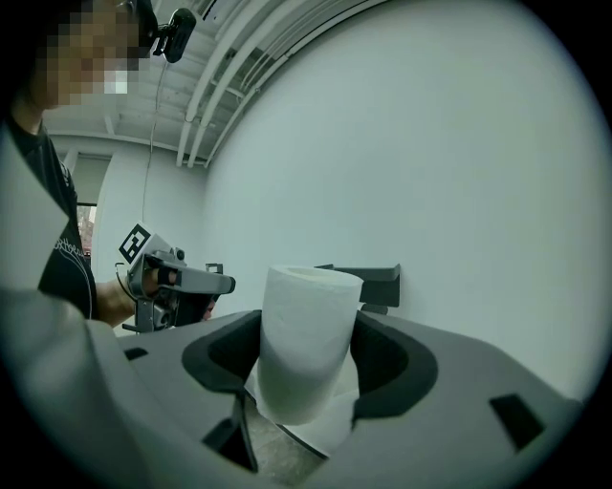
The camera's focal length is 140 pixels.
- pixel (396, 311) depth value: 27.1cm.
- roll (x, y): (304, 339)
